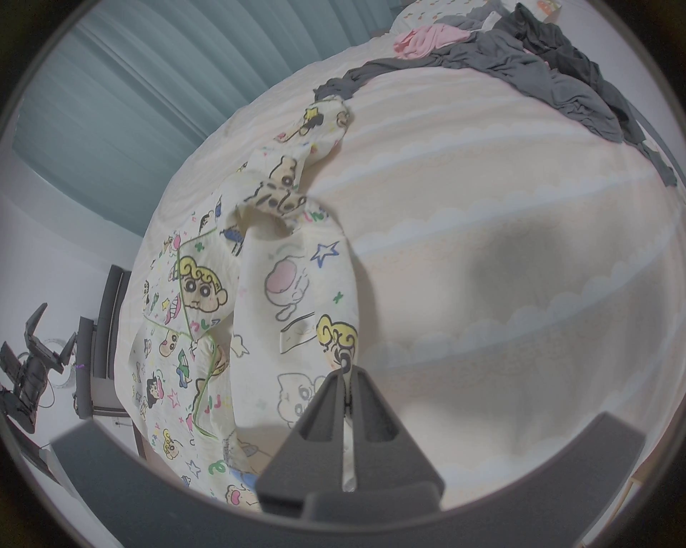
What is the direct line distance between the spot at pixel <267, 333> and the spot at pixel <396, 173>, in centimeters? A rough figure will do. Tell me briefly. They're about 16 cm apart.
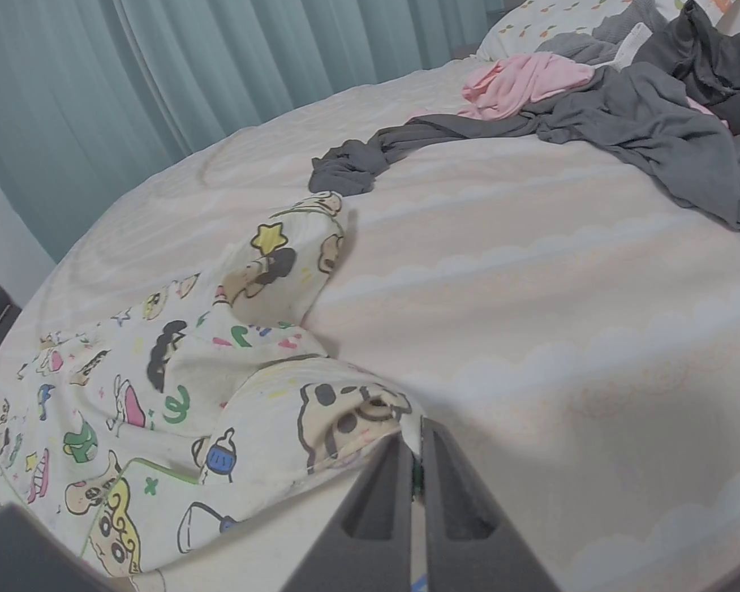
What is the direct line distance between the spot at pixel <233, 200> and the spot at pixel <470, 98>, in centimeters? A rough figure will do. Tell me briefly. They're about 33 cm apart.
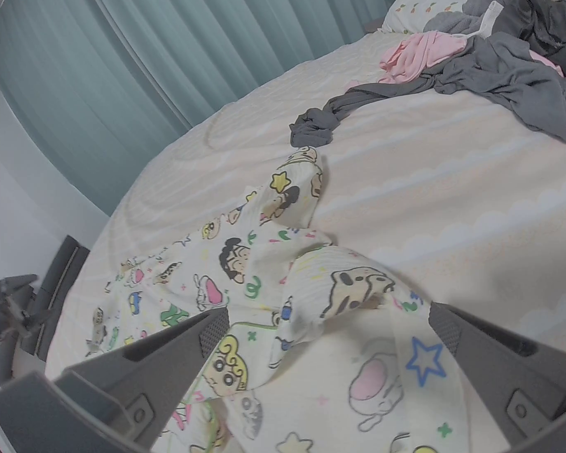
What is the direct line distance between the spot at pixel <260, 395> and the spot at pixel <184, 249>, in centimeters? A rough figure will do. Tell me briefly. They're about 23 cm apart.
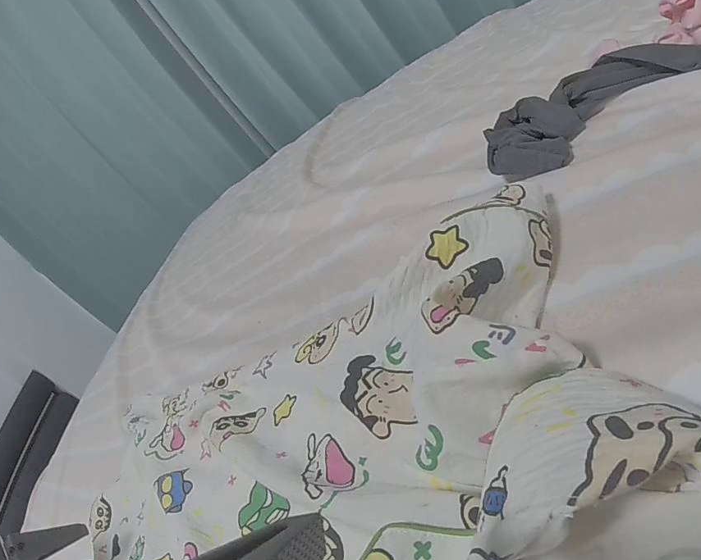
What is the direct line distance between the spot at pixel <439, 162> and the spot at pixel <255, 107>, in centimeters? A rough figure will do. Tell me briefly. They're about 129 cm apart.
